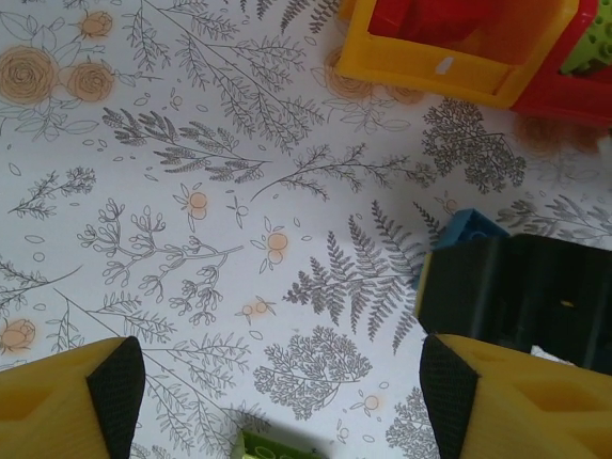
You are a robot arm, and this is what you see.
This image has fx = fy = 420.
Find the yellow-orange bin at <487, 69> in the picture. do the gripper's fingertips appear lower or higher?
lower
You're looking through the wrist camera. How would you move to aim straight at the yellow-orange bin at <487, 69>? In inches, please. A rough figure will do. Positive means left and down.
-5, -1
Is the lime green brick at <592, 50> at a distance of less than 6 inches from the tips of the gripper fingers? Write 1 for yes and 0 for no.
0
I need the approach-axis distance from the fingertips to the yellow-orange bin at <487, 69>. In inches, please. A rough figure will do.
8
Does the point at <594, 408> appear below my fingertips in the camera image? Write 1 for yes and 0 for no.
1
